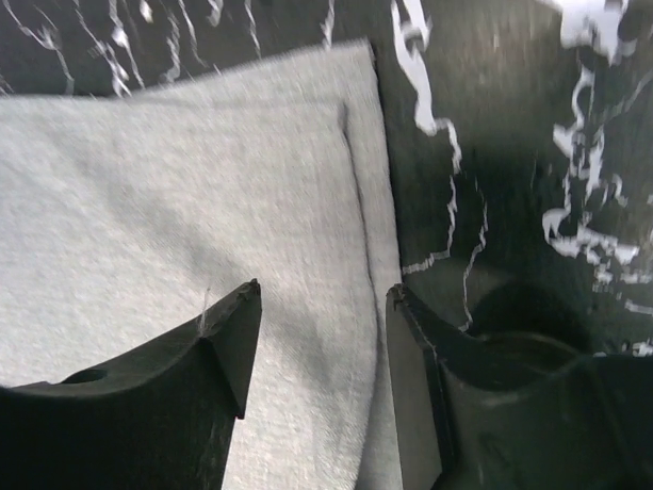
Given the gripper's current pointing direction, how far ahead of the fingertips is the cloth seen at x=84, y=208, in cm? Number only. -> 10.2
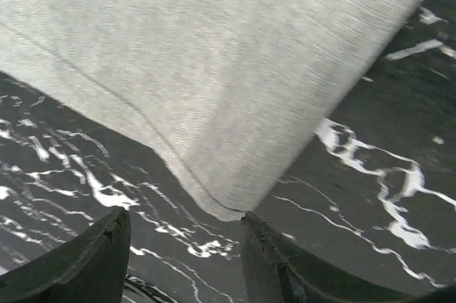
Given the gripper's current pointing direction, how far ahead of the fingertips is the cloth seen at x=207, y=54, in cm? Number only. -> 7.0
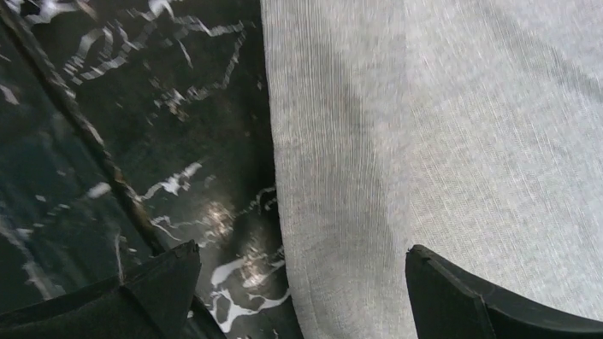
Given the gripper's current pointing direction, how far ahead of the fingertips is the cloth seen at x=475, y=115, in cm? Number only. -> 11.6
